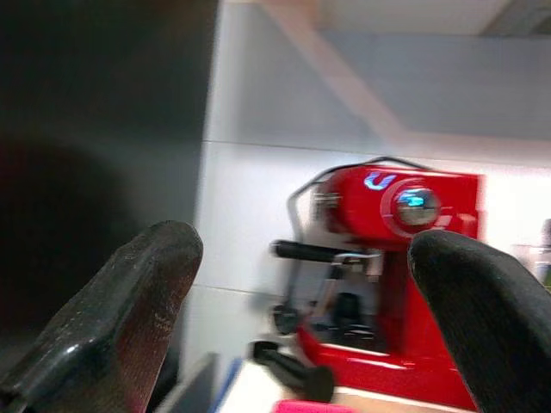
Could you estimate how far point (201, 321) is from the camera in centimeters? 65.1
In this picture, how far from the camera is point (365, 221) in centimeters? 44.2
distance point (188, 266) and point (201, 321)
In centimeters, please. 60.7
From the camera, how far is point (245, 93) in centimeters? 66.9
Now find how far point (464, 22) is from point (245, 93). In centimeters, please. 41.3
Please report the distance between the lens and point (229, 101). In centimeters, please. 67.1
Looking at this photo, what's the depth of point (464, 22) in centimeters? 62.2
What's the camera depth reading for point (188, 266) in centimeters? 9.0
